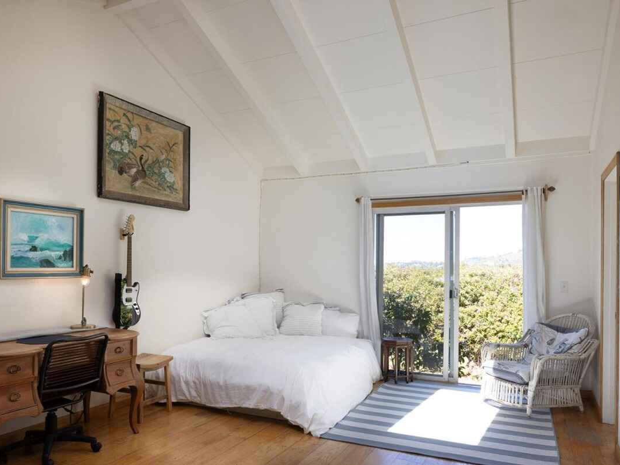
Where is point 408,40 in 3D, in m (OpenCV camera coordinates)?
(0.82, -1.59, 4.22)

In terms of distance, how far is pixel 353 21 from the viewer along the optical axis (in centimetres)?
411

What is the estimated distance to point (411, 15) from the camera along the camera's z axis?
3983mm

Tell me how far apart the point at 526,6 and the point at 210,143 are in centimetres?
331

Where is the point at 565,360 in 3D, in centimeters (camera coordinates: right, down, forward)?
(216, 108, 434)

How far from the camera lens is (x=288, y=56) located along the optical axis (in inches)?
182

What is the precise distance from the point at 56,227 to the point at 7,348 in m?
1.09

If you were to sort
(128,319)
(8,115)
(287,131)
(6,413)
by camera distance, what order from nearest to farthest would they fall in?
(6,413)
(8,115)
(128,319)
(287,131)

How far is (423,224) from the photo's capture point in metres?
5.75

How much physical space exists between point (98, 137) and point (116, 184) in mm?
420

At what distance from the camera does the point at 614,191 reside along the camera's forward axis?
162 inches

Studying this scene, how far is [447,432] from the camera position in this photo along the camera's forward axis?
389 centimetres

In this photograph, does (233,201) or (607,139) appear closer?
(607,139)

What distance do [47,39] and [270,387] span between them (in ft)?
10.4

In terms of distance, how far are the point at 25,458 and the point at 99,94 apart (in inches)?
110

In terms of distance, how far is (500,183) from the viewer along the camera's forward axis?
17.4 ft

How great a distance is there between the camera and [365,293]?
5808 mm

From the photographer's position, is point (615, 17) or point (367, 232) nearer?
point (615, 17)

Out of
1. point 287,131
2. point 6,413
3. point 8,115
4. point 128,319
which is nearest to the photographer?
point 6,413

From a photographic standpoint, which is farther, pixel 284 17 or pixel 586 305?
pixel 586 305

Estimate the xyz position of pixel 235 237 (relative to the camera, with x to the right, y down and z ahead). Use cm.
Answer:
(-88, 6, 598)

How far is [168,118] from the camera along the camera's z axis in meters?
4.94

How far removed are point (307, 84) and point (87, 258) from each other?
258cm
